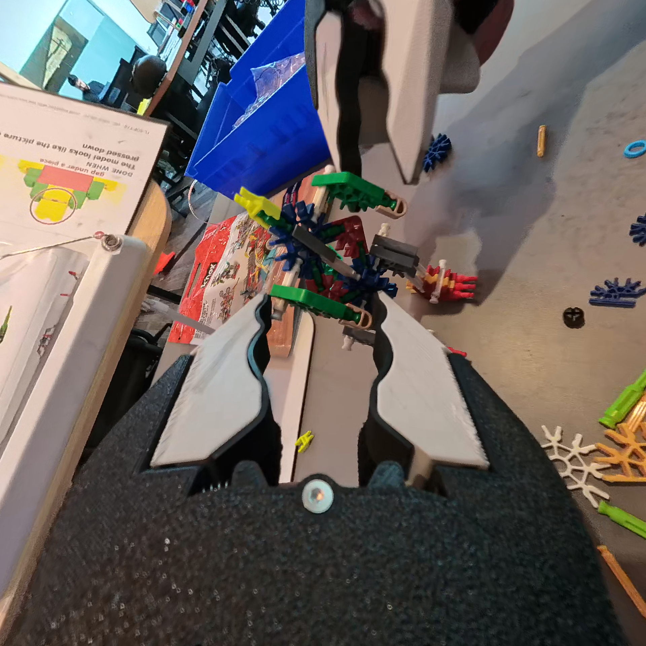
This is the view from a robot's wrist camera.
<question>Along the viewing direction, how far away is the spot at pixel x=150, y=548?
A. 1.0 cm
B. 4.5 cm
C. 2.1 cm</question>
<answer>B</answer>
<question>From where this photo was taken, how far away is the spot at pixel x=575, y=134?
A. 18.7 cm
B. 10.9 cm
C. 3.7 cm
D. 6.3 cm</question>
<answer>A</answer>
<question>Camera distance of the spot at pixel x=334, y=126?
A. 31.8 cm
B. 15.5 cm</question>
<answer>B</answer>
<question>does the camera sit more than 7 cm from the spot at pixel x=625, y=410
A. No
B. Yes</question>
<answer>B</answer>
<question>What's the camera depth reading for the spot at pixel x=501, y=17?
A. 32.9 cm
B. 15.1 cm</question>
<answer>B</answer>
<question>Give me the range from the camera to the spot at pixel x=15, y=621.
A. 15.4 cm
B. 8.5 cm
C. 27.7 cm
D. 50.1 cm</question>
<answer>A</answer>
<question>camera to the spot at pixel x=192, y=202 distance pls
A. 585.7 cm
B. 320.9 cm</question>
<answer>B</answer>
